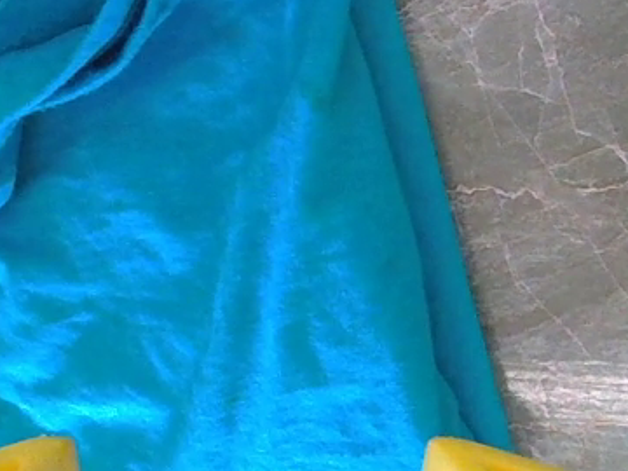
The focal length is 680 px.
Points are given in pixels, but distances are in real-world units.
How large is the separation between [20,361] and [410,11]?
0.166m

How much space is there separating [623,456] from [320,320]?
0.089 meters

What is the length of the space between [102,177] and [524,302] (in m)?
0.121

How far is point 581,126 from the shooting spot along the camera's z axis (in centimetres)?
16.3

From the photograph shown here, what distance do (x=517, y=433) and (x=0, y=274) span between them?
16.4cm

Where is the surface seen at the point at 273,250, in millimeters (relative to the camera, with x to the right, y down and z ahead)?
(-11, 4, 177)

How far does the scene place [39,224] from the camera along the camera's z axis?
0.204 meters

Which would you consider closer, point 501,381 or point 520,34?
point 520,34

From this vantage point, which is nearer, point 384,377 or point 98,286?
point 384,377

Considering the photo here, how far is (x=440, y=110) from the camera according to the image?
17.3 cm

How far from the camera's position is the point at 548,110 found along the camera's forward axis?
164mm

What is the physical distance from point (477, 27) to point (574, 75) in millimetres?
25

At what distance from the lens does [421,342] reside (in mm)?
173

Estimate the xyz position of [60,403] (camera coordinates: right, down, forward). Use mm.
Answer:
(-85, 56, 223)

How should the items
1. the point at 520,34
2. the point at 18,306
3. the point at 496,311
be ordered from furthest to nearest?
1. the point at 18,306
2. the point at 496,311
3. the point at 520,34

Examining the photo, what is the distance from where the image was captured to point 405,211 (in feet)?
0.557

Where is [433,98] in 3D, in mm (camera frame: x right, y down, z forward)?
(29, -34, 173)

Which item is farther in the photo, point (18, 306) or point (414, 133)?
point (18, 306)

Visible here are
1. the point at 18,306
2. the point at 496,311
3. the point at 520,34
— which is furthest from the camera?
the point at 18,306

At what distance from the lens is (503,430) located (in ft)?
0.636

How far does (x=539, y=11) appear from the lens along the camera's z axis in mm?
157

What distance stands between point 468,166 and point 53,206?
0.121 meters

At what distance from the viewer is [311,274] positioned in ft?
0.572
